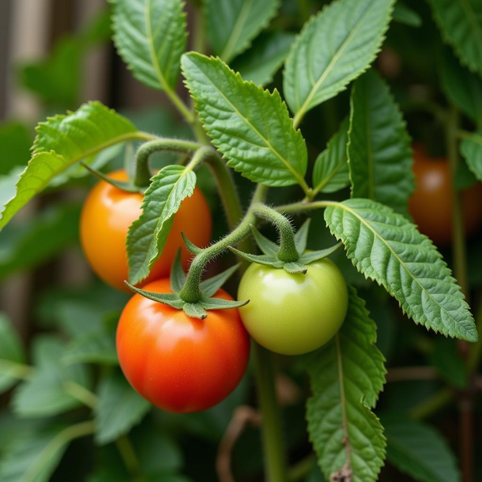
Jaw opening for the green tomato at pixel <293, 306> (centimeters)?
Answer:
Approximately 5.0 centimeters
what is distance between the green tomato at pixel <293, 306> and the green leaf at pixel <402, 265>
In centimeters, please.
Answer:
Approximately 5.4 centimeters
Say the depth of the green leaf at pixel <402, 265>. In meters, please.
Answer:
Approximately 0.376 meters
